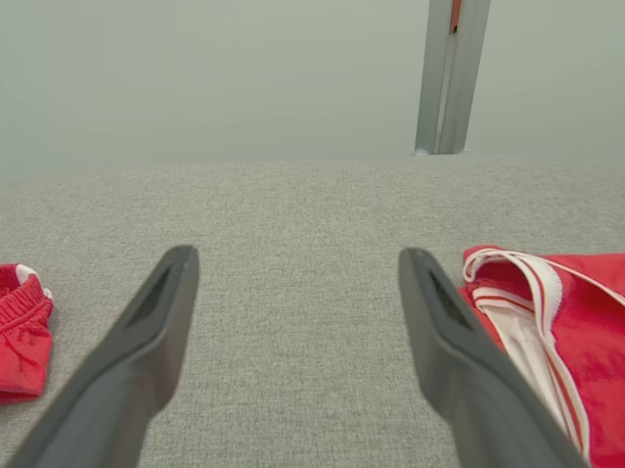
Q: What depth does the camera see the spot at pixel (275, 253) at? (Unit: mm)
A: 336
Q: Find the distance between the spot at pixel (357, 409) and the camera. (Unit: mm)
A: 236
Q: Report the depth value at the spot at pixel (173, 64). (Unit: mm)
A: 712
